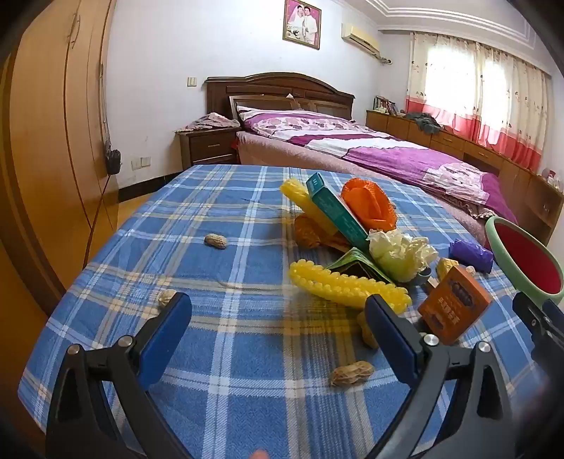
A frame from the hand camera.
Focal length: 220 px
Checking: how far is the teal carton near (x=335, y=212) from my camera right now, in centimetres? No need to be exact. Just the number. -> 20
Ranking the blue plaid bench near (x=226, y=219) and the crumpled pale wad near (x=398, y=254) by distance from the camera, which comes out farther? -> blue plaid bench
If I'm looking through this camera, how far away is the bumpy yellow strip near (x=349, y=286), in centimetres? No need to be exact. Just the number. -> 13
How far is the orange box near (x=455, y=309) from me, looking through this camera, in centimetres? No need to be exact. Just the number. -> 11
How much further from the camera does pixel (x=322, y=90) appear to be than pixel (x=181, y=249), in centimetres? No need to be exact. Just the number. -> 201
Depth estimate for pixel (x=365, y=84), please. Give it in centimetres. No need to be exact. Just the number. -> 265
